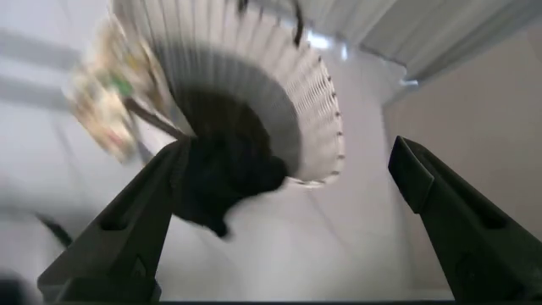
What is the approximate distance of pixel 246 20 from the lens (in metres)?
0.57

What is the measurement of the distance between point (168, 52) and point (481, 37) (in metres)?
1.35

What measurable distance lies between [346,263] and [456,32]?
1.12 meters

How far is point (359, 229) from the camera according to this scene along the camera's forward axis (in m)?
1.02

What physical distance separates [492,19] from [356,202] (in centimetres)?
96.3

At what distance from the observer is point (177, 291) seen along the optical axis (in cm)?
72.6

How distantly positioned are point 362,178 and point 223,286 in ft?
2.22

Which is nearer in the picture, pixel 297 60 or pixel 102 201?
pixel 297 60

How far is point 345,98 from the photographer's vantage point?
1.23 meters

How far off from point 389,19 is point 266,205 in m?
1.00

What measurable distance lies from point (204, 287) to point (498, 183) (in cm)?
90.7

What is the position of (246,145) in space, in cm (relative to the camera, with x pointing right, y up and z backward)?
(-3.4, 1.1, -42.2)

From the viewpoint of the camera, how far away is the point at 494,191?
80.6 centimetres

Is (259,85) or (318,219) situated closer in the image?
(259,85)

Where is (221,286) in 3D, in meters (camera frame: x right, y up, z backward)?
(-0.134, -0.378, -0.771)

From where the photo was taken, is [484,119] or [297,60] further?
[484,119]

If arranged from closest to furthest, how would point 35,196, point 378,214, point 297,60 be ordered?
point 297,60, point 35,196, point 378,214

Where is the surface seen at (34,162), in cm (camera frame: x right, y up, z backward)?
(-60.6, -2.5, -70.1)

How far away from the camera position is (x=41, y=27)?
0.82m

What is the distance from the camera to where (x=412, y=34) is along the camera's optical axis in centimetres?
128.4

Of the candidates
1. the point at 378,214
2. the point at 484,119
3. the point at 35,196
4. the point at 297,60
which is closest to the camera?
the point at 297,60

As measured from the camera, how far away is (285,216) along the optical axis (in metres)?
0.92

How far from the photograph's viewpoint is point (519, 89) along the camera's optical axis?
2.675 feet
